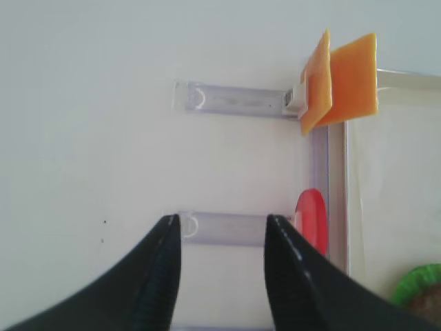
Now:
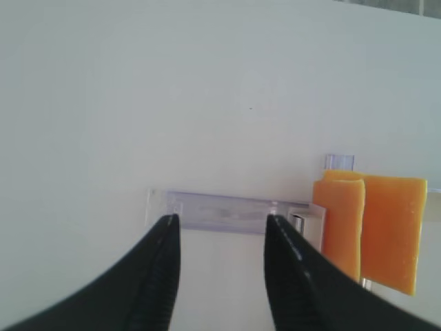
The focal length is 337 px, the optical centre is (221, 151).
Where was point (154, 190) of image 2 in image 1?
[178, 84]
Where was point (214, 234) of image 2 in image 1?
[225, 117]
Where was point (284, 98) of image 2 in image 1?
[275, 20]
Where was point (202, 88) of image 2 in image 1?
[213, 14]
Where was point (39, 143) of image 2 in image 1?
[94, 50]
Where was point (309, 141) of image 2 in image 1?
[296, 50]
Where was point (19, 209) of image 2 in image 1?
[77, 94]
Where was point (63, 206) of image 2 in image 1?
[110, 93]
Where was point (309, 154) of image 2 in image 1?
[297, 59]
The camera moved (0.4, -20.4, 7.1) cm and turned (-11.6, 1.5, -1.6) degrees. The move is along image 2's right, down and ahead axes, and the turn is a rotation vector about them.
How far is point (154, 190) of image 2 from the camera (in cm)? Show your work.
Match in image 1: (178, 84)
Lens distortion: small
Corrected for the turn = (178, 84) rotated by (11.6, -1.5, 1.6) degrees = (169, 7)
Disparity in y = 7 - 190 = -183 px
Pixels from centre = 7 - 151 = -144 px
Depth = (focal length * move down - pixels from centre * move ahead) / disparity = (337 * (-20.4) - (-144) * 7.1) / (-183) = (-6874.8 - (-1022.4)) / (-183) = -5852.4 / (-183) = 32.0 cm
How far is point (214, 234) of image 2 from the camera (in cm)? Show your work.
Match in image 1: (225, 117)
Lens distortion: small
Corrected for the turn = (225, 117) rotated by (11.6, -1.5, 1.6) degrees = (218, 46)
Disparity in y = 46 - 234 = -188 px
Pixels from centre = 46 - 151 = -105 px
Depth = (focal length * move down - pixels from centre * move ahead) / disparity = (337 * (-20.4) - (-105) * 7.1) / (-188) = (-6874.8 - (-745.5)) / (-188) = -6129.3 / (-188) = 32.6 cm
